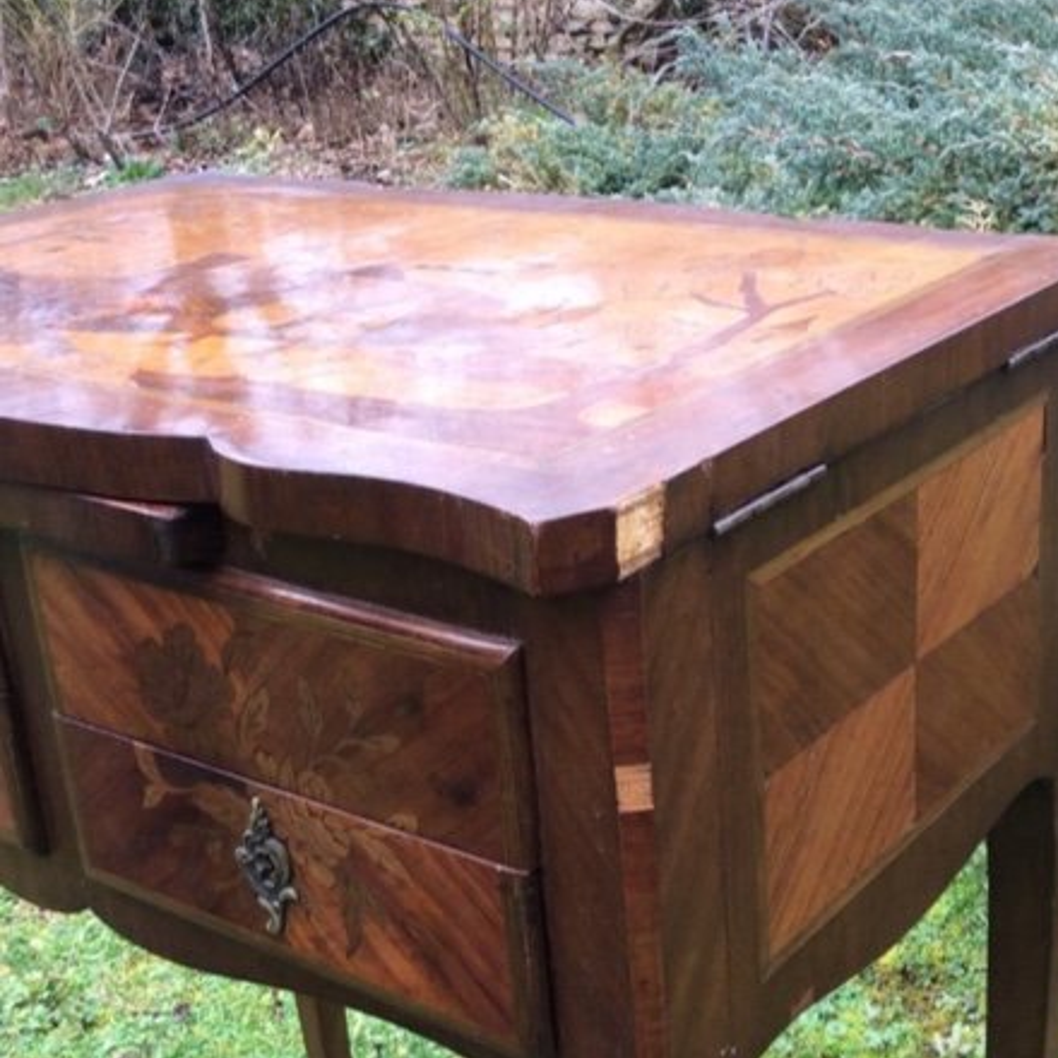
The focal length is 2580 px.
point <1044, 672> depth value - 1.35 m
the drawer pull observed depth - 1.17 m
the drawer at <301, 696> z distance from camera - 1.12 m
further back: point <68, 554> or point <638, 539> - Point <68, 554>
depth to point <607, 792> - 1.03 m
